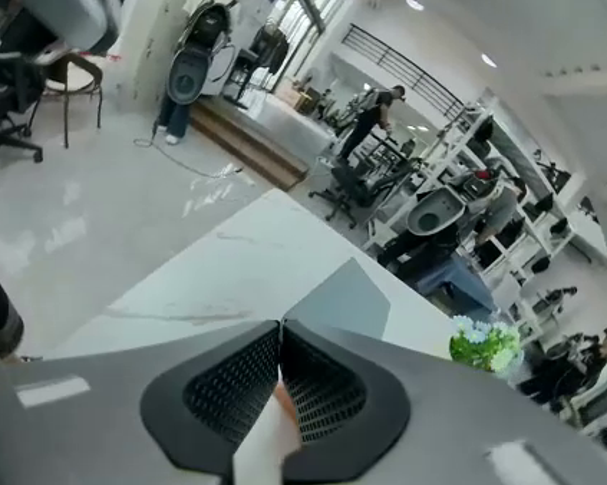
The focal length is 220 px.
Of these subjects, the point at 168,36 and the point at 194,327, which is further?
the point at 168,36

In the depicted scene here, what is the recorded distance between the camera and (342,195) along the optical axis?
2.516 m

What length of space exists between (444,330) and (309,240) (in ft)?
1.452

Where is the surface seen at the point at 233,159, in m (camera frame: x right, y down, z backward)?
(-0.745, -0.873, -2.117)

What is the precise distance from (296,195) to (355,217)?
0.844 m

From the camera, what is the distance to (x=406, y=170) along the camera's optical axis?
2.026 metres

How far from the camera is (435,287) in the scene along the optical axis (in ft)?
5.536

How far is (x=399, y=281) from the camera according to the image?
0.566m

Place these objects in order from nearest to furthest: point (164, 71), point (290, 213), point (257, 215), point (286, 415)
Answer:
point (286, 415)
point (257, 215)
point (290, 213)
point (164, 71)

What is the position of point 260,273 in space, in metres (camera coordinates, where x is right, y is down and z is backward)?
(-0.065, 0.048, -0.327)

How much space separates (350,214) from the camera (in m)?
2.610

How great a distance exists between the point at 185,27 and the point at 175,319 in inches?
108.72

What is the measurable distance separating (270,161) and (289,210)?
2.078 metres

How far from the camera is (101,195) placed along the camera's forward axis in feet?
3.314

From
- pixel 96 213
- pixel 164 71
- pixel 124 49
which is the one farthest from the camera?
pixel 164 71

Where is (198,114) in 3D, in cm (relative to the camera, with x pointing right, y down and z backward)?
(-129.8, -158.7, -222.9)

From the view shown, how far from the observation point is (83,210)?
2.925 ft

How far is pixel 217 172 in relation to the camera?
5.979 ft

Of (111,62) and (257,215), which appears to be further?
(111,62)

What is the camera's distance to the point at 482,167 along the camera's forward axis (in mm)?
1685

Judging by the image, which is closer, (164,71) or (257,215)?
(257,215)

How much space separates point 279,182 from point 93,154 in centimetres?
170.2

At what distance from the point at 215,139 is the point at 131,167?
3.665 feet
